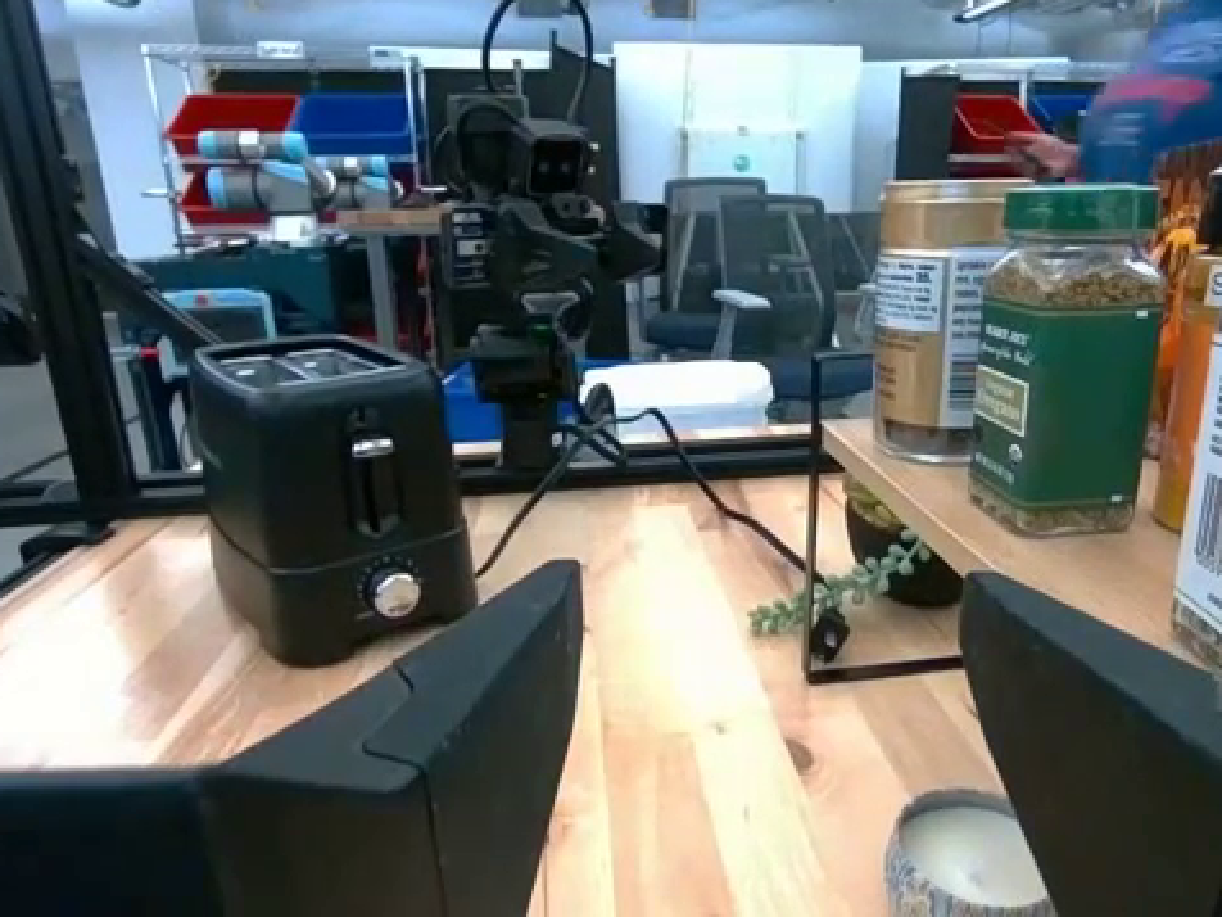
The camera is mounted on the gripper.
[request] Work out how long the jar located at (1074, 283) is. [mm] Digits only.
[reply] 105
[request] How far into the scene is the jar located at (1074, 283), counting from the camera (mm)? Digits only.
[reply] 242
